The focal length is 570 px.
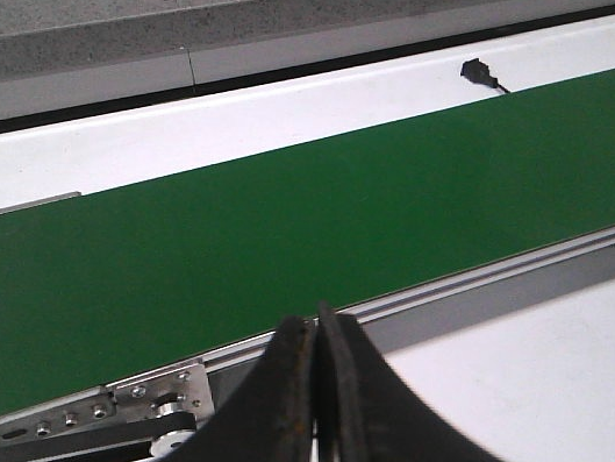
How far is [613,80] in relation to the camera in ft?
1.559

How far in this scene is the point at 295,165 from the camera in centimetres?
41.5

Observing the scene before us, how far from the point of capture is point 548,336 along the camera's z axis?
397 mm

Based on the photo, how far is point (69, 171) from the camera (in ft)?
1.680

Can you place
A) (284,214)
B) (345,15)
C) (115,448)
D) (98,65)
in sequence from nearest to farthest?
(115,448)
(284,214)
(98,65)
(345,15)

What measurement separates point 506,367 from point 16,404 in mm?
294

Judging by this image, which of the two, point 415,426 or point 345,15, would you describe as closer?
point 415,426

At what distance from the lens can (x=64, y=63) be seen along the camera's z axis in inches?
20.37

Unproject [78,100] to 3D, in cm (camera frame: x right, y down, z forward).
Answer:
(-22.1, -12.6, 55.6)

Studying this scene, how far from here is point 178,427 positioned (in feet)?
1.031

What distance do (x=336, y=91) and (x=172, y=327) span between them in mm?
343

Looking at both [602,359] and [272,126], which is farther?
[272,126]

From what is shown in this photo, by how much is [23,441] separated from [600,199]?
14.89 inches

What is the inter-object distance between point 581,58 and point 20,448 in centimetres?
62.5

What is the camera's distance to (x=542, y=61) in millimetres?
618

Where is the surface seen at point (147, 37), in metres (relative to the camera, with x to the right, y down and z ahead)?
(-0.146, -0.176, 0.521)

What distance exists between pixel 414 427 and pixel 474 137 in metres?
0.385

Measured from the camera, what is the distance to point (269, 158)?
0.420 metres

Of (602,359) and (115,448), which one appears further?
(602,359)

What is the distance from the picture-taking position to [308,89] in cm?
59.0

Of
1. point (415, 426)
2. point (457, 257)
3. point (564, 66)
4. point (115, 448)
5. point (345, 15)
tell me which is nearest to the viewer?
point (415, 426)

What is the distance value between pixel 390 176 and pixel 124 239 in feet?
0.611

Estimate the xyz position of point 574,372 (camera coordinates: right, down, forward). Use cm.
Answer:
(17.7, 9.4, 37.9)
